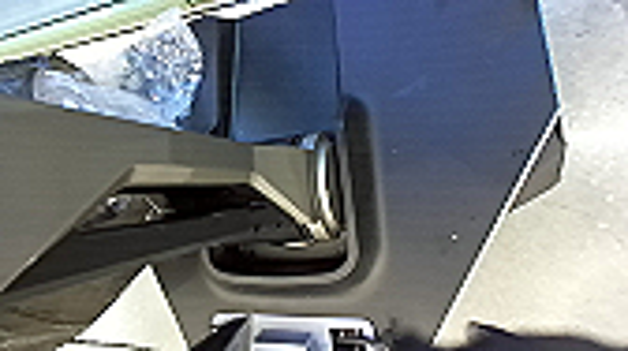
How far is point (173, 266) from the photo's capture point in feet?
1.602

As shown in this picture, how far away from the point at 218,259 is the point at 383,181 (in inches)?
9.45

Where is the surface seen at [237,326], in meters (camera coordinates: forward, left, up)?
(0.112, 0.025, -0.050)

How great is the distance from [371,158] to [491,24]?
19.5 centimetres

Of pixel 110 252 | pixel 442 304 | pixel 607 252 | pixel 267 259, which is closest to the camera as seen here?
pixel 110 252

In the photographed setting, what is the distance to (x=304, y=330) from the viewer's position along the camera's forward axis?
0.400m

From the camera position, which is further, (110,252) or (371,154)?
(371,154)

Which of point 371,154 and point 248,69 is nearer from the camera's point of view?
point 371,154

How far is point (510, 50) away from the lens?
1.185 feet

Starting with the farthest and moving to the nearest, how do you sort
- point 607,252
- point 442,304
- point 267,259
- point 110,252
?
point 607,252 → point 267,259 → point 442,304 → point 110,252

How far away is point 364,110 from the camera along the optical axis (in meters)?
0.403

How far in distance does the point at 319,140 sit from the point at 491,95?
0.191m

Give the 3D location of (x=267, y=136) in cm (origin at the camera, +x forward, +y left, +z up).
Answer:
(47.9, 6.5, 5.6)

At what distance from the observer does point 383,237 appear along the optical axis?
37.7cm

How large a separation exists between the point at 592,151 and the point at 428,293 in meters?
0.434

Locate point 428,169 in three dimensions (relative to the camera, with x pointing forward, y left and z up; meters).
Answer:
(0.373, -0.126, 0.006)

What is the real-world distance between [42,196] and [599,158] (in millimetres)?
723

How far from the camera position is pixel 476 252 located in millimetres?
348

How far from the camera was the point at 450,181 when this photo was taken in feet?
1.197

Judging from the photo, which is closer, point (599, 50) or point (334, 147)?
point (334, 147)

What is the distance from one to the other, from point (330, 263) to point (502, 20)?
0.328 metres

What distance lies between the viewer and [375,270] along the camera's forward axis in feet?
1.237

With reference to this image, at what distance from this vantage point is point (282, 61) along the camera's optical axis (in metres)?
0.484
